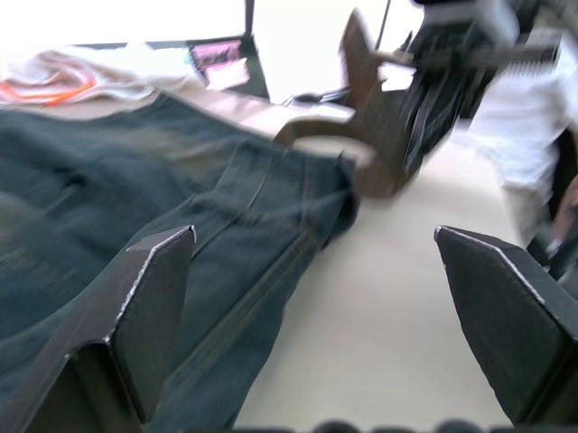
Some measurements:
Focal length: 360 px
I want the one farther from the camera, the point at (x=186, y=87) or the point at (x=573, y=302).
point at (x=186, y=87)
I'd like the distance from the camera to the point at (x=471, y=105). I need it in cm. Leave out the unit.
23.6
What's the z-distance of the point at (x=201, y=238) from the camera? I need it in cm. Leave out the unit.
23.4
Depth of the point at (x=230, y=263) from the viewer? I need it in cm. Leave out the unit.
22.0
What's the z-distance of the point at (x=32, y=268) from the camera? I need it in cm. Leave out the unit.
21.2
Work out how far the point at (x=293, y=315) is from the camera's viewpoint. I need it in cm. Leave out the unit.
23.7
